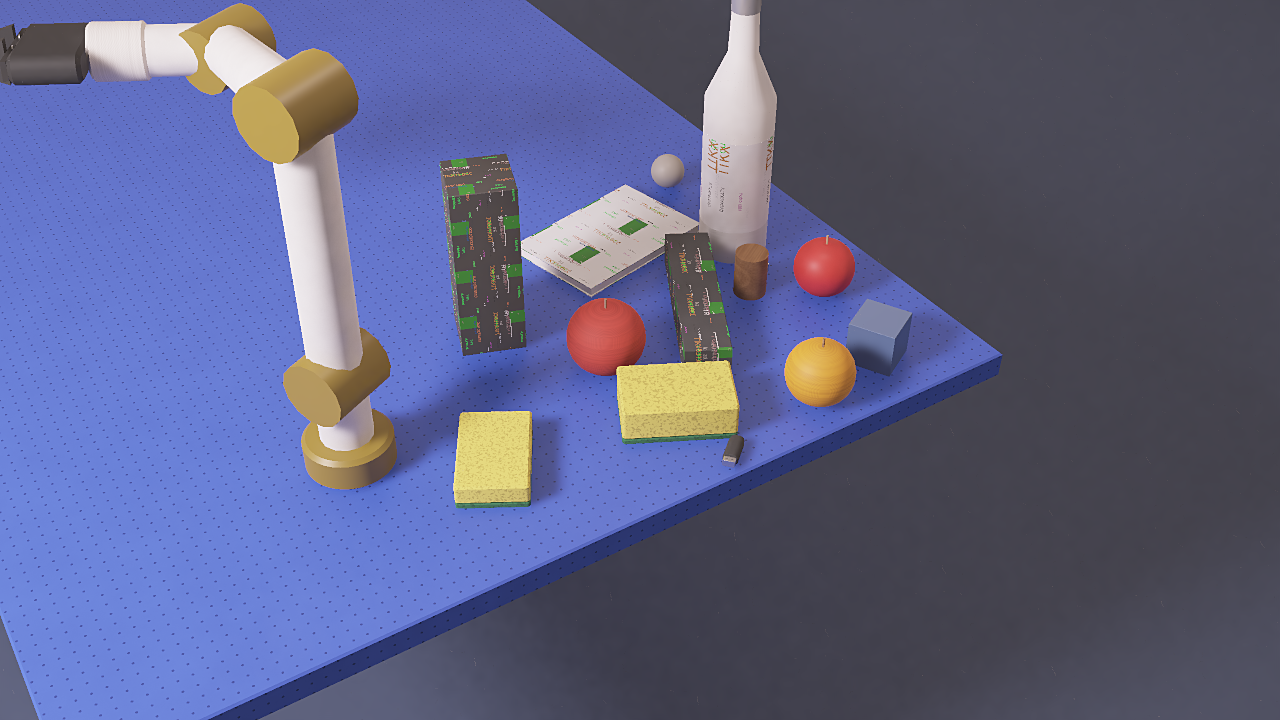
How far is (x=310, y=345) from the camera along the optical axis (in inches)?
46.24

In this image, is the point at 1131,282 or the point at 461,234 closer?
the point at 461,234

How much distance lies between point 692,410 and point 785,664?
2.457 feet

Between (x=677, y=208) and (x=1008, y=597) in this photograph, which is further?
(x=1008, y=597)

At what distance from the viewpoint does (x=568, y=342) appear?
4.470 feet

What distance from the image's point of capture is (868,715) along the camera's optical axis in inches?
72.96

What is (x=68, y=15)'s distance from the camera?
201.5 centimetres

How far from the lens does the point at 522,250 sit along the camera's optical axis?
1544 mm

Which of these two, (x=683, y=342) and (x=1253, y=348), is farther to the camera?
(x=1253, y=348)

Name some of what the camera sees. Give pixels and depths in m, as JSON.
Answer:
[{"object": "sponge", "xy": [677, 402], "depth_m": 1.295}, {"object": "book", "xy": [606, 239], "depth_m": 1.554}]

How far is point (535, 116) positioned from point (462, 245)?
0.513m

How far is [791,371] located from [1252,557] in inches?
44.06

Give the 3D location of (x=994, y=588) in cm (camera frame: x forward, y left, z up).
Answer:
(202.9, -51.9, -33.4)

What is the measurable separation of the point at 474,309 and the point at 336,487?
9.20 inches

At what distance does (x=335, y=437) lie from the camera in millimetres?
1236

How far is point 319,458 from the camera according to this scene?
1239mm

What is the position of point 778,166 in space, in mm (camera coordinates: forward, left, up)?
(2948, -294, 411)

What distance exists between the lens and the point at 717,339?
1.374 m
